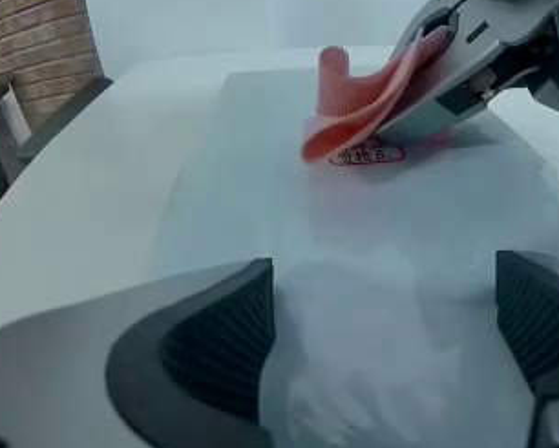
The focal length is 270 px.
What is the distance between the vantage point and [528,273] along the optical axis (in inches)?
2.27

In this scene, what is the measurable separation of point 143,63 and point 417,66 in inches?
24.78

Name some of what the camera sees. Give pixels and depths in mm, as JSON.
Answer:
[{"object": "sheet", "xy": [366, 271], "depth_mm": 130}, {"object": "cloth", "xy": [355, 106], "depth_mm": 129}]

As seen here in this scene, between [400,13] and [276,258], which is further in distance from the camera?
[400,13]

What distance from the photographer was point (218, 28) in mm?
484

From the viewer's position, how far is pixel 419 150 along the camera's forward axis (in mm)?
161

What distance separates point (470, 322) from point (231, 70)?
19.15 inches

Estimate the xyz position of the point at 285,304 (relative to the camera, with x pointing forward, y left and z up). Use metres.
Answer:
(0.131, -0.002, -0.036)

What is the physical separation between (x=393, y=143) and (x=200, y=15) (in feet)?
1.73

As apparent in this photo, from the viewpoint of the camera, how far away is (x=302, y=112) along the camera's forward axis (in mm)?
211

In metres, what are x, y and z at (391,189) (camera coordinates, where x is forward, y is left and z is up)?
(0.147, -0.062, 0.018)

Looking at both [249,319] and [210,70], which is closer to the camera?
[249,319]

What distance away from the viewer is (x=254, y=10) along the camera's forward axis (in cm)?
44.7

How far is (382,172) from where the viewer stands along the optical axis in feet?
0.51

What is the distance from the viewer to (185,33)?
1.645ft

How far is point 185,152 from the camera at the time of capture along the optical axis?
296 mm

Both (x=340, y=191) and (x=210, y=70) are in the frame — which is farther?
(x=210, y=70)

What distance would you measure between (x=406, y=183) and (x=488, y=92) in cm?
7.1
